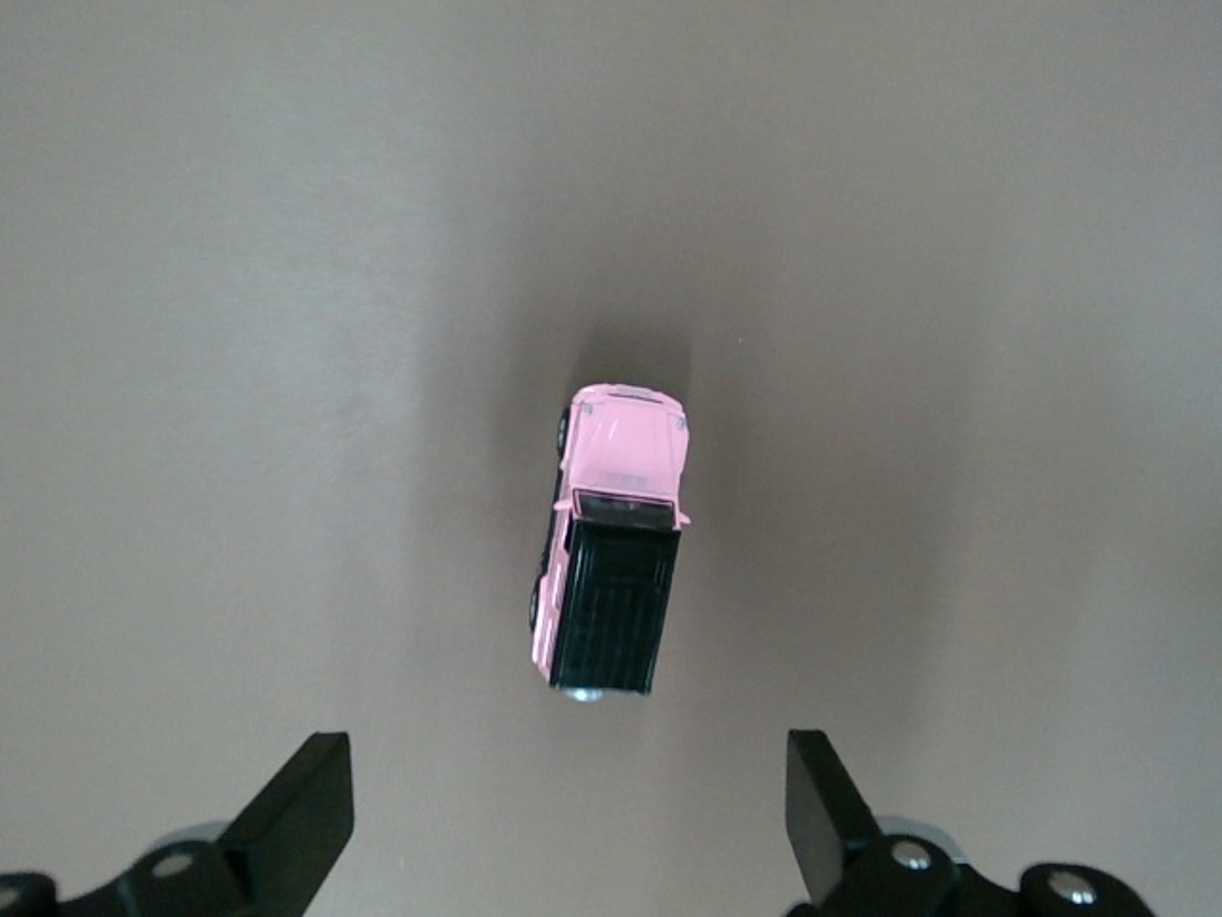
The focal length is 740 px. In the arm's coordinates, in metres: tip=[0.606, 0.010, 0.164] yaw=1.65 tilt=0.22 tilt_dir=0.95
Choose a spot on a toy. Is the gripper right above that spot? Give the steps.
Toy: at (611, 566)
Where the gripper would land: (530, 527)
Error right in the picture ~ 0.029 m
Error up in the picture ~ -0.003 m
Picture right, in the arm's axes = (cos(yaw), sin(yaw)) = (cos(1.65), sin(1.65)) = (-0.079, 0.997)
Picture up, in the arm's axes = (-sin(yaw), cos(yaw)) = (-0.997, -0.079)
Move = error right * picture right + error up * picture up = 0.029 * (-0.079, 0.997) + (-0.003) * (-0.997, -0.079) = (0.001, 0.029) m
Goal = tip + move = (0.606, 0.010) + (0.001, 0.029) = (0.607, 0.039) m
Distance to move = sqrt(0.001**2 + 0.029**2) = 0.029 m
Lined up (within 0.02 m)? 0.029 >= 0.02, so no
